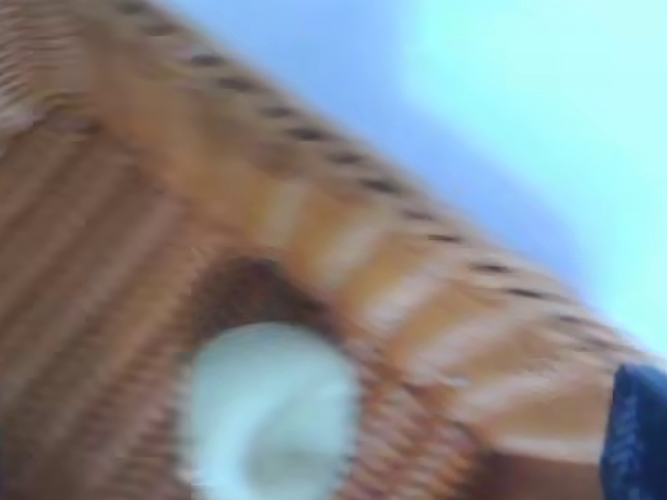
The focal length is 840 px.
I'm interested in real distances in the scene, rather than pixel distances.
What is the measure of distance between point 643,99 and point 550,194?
1.89 inches

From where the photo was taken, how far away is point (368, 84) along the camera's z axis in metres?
0.300

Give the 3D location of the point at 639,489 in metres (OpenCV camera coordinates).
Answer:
(0.040, 0.031, 0.115)

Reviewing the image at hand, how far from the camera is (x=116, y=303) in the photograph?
0.931 feet

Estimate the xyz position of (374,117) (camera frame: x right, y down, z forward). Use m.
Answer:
(0.015, -0.047, 0.298)

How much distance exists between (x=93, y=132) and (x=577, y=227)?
0.170m

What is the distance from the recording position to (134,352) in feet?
0.925

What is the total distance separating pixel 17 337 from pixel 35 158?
61 mm

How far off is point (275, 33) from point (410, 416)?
0.467 ft

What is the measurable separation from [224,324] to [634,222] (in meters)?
0.144

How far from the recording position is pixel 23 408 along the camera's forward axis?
11.01 inches

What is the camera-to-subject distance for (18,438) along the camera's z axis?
0.278m

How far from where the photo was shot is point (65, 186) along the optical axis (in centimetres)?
28.8

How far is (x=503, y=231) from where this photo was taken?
11.56 inches

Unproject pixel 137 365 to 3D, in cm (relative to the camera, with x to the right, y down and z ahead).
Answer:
(-6.5, 3.9, 28.2)

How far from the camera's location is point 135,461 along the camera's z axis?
0.279m

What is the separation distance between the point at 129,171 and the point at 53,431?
0.294ft

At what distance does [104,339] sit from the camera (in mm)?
282
